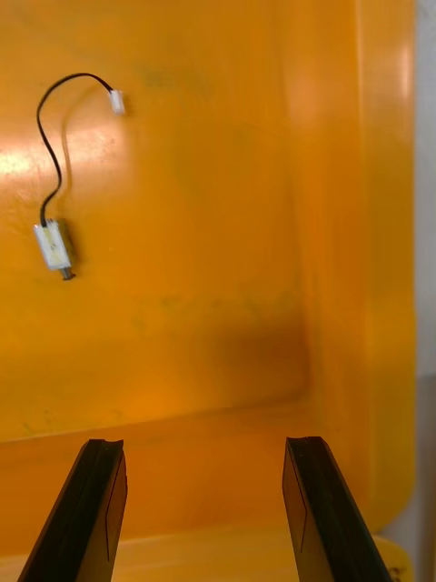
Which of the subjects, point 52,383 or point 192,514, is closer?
point 192,514

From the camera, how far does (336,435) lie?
164mm

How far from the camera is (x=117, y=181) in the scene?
0.161 m

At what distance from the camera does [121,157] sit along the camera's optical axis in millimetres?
158

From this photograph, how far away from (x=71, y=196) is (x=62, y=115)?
3.4cm

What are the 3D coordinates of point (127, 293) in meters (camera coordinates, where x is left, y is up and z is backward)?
(0.040, -0.005, -0.177)

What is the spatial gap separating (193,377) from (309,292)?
3.00 inches

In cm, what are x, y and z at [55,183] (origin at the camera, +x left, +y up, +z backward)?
(6.9, 4.5, -16.1)

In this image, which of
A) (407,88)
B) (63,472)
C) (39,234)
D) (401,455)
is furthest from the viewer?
(63,472)

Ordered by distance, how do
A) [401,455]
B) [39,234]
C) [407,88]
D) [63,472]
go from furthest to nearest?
[63,472]
[39,234]
[401,455]
[407,88]

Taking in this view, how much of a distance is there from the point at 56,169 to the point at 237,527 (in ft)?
0.549

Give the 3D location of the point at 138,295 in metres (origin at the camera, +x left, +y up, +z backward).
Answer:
(0.035, -0.006, -0.177)

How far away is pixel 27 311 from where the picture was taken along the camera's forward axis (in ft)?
0.587

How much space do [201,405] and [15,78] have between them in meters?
0.178

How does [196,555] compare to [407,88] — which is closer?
[407,88]

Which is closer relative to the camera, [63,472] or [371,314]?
[371,314]

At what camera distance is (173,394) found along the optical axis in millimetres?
195

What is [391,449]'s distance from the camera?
128mm

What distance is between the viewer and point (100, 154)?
0.516 feet

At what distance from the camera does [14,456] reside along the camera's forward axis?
0.639 ft

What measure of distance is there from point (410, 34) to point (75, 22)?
0.408 ft

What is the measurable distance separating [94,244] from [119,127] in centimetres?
5.3

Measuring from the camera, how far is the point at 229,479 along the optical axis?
0.158 m
